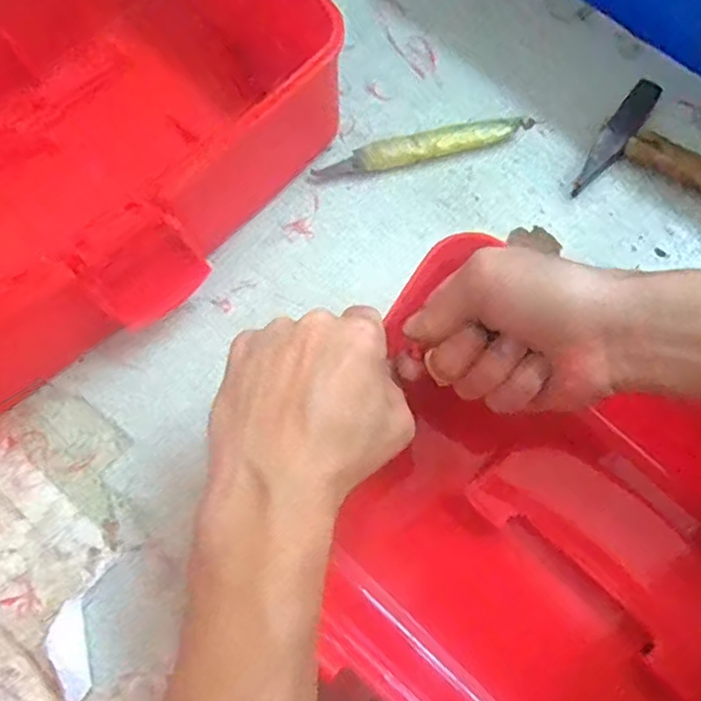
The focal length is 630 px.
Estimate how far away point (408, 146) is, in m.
0.41
